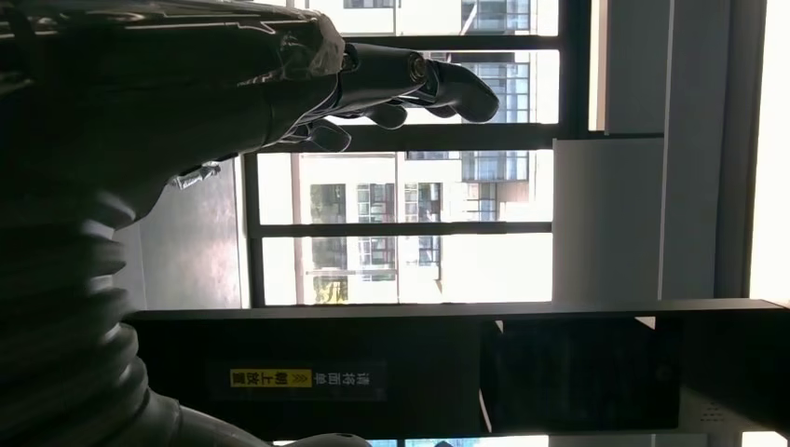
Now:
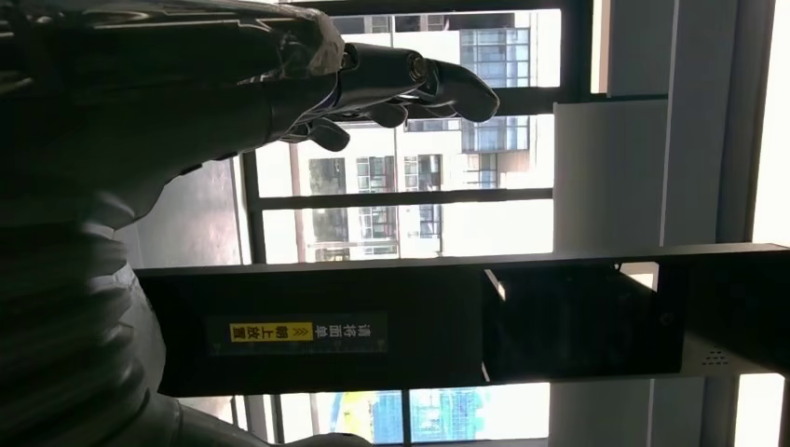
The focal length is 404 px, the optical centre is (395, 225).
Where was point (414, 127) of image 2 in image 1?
[414, 156]
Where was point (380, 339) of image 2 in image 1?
[379, 388]
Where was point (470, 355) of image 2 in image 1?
[469, 406]
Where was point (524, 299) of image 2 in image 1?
[523, 351]
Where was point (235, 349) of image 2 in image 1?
[233, 394]
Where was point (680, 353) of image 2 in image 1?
[677, 408]
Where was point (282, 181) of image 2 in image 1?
[283, 206]
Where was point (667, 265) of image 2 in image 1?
[664, 319]
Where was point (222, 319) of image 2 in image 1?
[222, 364]
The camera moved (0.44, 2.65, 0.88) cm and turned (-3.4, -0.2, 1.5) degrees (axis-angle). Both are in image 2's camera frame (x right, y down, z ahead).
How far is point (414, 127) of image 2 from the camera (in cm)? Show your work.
In image 1: (414, 156)
Lens distortion: small
Corrected for the turn = (414, 156) rotated by (3.4, 0.2, -1.5) degrees = (414, 131)
Shift in y = 131 - 127 = 4 px, too small to triangulate
Estimated depth ≈ 243.7 cm
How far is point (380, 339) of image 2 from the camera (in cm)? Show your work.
In image 1: (379, 388)
Lens distortion: small
Corrected for the turn = (379, 388) rotated by (3.4, 0.2, -1.5) degrees = (385, 361)
Shift in y = 361 - 339 = 22 px
Pixels from centre = 361 - 225 = 136 px
Depth = (focal length * move down - pixels from centre * move ahead) / shift = (404 * 2.65 - 136 * 0.88) / 22 = (1070.6 - 119.68) / 22 = 950.92 / 22 = 43.2 cm
